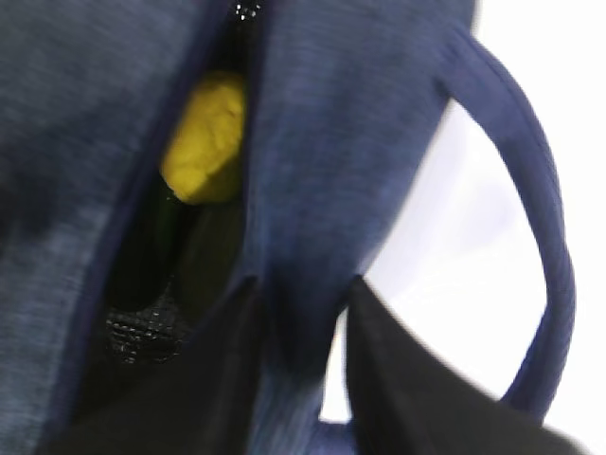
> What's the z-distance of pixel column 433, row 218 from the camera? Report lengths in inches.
13.7in.
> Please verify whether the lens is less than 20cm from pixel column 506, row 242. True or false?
False.
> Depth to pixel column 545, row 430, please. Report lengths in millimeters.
60mm.
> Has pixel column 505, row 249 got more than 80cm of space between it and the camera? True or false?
False.
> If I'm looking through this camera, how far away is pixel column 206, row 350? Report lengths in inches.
3.3in.
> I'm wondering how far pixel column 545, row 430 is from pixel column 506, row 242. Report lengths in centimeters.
32.4cm.
